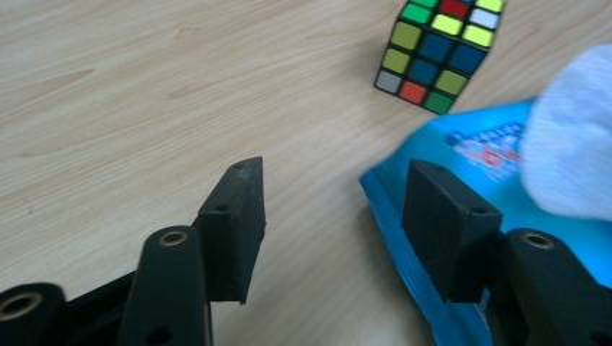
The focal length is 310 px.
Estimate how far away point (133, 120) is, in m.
0.203
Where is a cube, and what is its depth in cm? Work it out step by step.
Pixel: (439, 55)
Opposite edges: (394, 24), (481, 62)
Size in the image = √((481 - 394)² + (62 - 24)²) = 95 px
True size ≈ 5.5 cm
Distance = focal length × true size / size in the image = 310 × 5.5 / 95 = 17.9 cm
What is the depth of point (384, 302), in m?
0.156
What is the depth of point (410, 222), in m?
0.100
